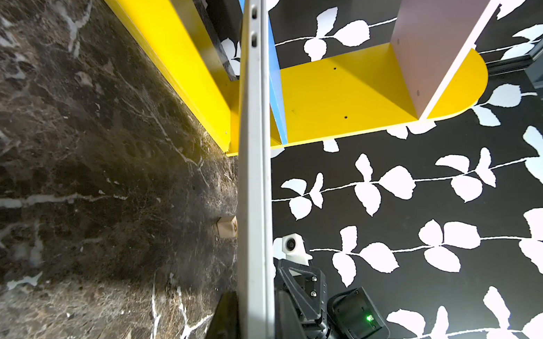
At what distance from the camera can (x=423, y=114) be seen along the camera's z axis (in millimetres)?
453

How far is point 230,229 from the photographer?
43.2 centimetres

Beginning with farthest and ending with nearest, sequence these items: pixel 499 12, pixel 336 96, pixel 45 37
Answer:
pixel 499 12, pixel 336 96, pixel 45 37

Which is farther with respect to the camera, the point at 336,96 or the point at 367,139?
the point at 367,139

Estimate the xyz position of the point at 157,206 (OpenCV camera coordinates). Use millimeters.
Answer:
(-135, 41, 267)

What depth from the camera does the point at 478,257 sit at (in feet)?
2.29

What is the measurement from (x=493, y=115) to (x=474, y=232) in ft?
1.22

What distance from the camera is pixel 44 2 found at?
0.542 ft

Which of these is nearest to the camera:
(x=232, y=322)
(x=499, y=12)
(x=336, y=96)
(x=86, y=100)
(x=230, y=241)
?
(x=232, y=322)

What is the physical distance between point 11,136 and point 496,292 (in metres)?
0.98

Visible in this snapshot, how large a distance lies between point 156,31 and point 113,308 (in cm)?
29.6

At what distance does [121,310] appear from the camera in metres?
0.20

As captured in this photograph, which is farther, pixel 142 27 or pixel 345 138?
pixel 345 138

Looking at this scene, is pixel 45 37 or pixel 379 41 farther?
pixel 379 41

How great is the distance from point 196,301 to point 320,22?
0.67m

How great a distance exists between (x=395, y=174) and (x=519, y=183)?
321 millimetres

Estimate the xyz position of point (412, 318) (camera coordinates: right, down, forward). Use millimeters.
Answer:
(388, 389, 680)

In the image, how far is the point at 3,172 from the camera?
0.13m

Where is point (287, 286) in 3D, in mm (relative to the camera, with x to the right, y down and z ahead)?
(19, 141, 302)

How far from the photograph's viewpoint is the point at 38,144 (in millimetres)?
149

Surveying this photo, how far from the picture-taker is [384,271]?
727mm

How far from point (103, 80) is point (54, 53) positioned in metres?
0.04

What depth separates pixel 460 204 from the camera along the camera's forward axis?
0.75m
